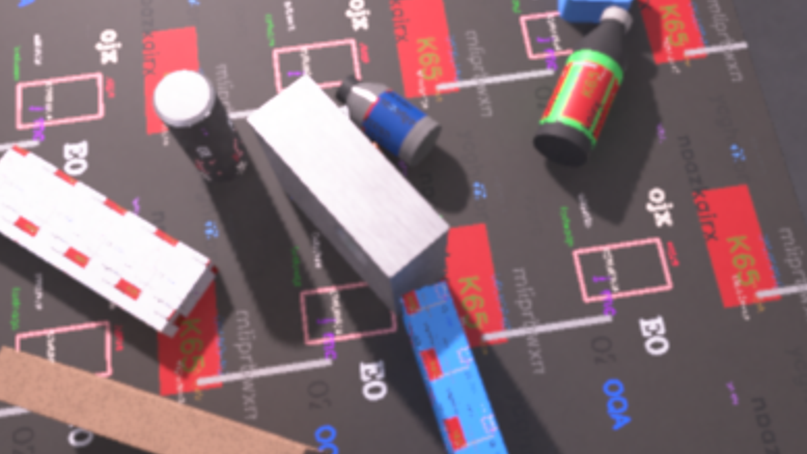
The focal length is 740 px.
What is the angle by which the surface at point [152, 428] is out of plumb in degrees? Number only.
90

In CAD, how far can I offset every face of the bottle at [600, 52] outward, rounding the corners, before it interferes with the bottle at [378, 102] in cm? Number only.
9.1

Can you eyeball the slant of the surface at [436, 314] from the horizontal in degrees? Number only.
0

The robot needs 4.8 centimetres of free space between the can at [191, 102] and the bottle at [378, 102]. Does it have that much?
yes

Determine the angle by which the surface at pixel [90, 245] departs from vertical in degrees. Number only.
90

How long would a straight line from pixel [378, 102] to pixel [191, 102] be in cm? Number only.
17.9

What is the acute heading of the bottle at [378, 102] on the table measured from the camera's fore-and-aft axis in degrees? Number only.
47

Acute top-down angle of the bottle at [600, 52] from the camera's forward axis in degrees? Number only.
29

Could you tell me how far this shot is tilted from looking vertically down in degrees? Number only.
19

